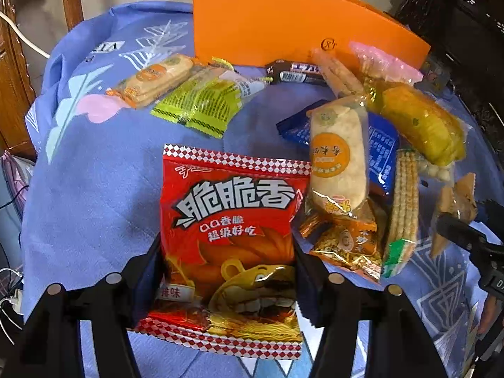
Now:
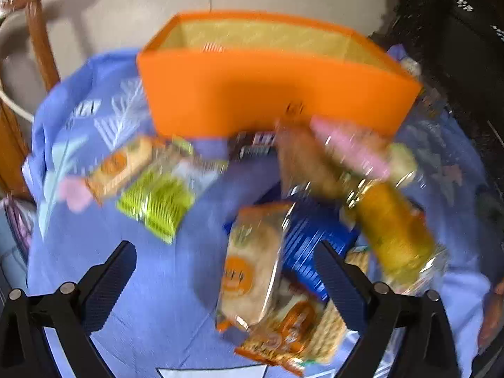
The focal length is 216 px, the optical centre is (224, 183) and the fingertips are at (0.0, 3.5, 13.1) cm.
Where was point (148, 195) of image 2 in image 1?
[193, 96]
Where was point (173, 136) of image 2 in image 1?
[212, 58]
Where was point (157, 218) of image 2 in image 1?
[204, 116]
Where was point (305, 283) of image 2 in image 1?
[374, 181]
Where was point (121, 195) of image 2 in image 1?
[156, 104]
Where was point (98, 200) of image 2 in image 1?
[128, 109]
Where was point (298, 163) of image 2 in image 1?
[343, 77]
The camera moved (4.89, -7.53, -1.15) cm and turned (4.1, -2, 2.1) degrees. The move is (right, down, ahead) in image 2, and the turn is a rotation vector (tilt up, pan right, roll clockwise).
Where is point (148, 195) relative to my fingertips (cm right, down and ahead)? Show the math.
Same point in image 1: (193, 96)
Lens distortion: too large to triangulate
Depth by eye ≈ 19.7 cm
Right of the camera ≈ -7.3 cm
Down from the camera ≈ 1.2 cm
Offset = (right, down, depth) − fingertips = (-7.3, 1.2, 19.7) − (0.0, 3.5, 13.1) = (-7.3, -2.3, 6.6) cm
Between the fingers? no
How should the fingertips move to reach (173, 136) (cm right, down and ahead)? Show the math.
Same point in image 1: (212, 58)
Lens distortion: too large to triangulate
Depth by eye ≈ 24.9 cm
Right of the camera ≈ -6.1 cm
Down from the camera ≈ -5.5 cm
Offset = (right, down, depth) − fingertips = (-6.1, -5.5, 24.9) − (0.0, 3.5, 13.1) = (-6.1, -9.0, 11.8) cm
Between the fingers? no
